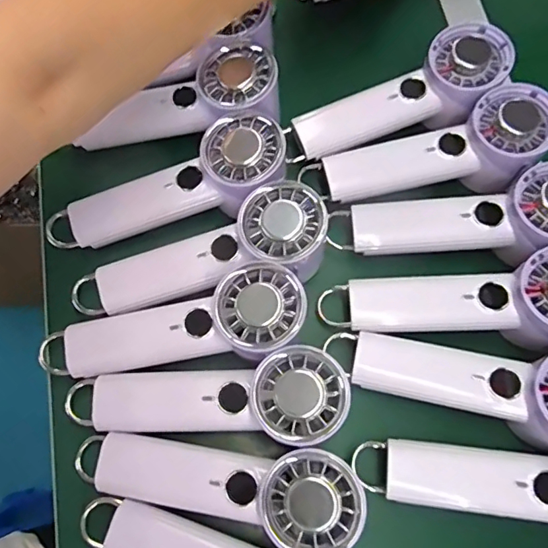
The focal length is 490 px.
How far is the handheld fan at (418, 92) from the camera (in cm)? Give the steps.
Opposite edges: (305, 159), (509, 36)
Real size ≈ 19.7 cm
Size in pixels = sqrt((509 - 305)^2 + (159 - 36)^2) = 238 px
Depth = focal length * real size / size in pixels = 490 * 19.7 / 238 = 40.6 cm
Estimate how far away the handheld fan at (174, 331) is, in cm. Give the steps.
Opposite edges: (50, 374), (302, 285)
Real size ≈ 19.3 cm
Size in pixels = sqrt((302 - 50)^2 + (374 - 285)^2) = 267 px
Depth = focal length * real size / size in pixels = 490 * 19.3 / 267 = 35.4 cm
